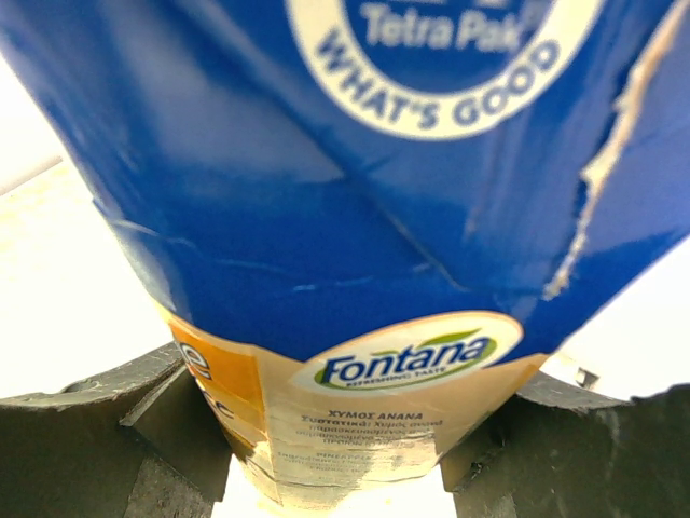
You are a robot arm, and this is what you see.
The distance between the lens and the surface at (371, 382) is 6.3 cm.
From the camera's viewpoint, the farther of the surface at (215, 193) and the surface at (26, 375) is the surface at (26, 375).
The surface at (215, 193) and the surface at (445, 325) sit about 3.3 cm from each other.
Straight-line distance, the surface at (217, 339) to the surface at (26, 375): 77.0 cm.
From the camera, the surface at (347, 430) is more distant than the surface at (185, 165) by 3.1 cm.
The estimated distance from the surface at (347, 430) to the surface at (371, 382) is 1.7 cm.
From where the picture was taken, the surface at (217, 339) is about 6.1 cm away.
